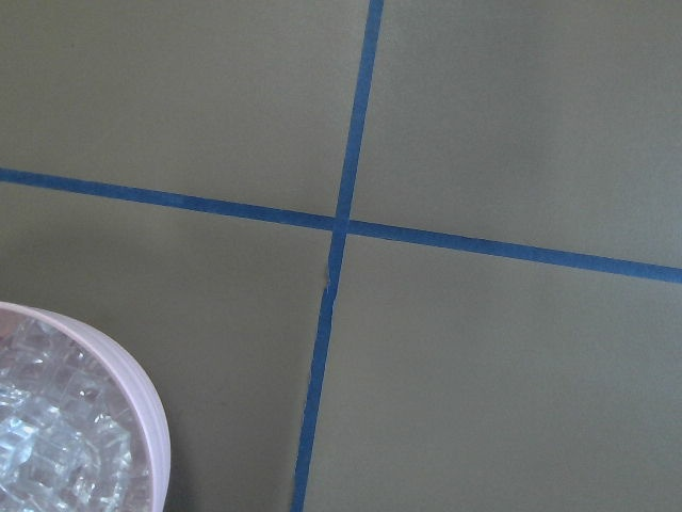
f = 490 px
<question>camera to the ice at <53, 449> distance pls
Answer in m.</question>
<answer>0.294 meters.</answer>
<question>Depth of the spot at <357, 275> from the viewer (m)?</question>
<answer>0.352 meters.</answer>
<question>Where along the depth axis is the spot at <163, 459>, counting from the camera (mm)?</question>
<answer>279 millimeters.</answer>
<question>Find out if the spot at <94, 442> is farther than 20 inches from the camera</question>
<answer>No.</answer>
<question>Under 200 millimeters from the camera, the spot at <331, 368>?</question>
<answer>No.</answer>
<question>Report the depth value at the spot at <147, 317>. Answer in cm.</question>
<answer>35.8 centimeters.</answer>
